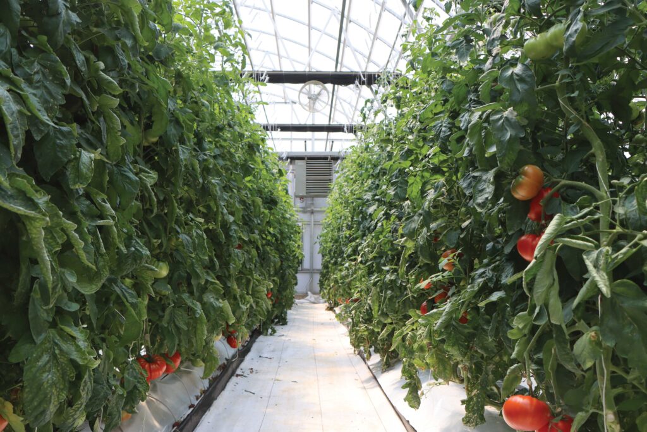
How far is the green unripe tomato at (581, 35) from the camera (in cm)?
88.5
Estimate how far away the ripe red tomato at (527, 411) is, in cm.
102.9
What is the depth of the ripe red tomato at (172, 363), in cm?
186.6
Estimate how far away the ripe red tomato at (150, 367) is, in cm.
164.6
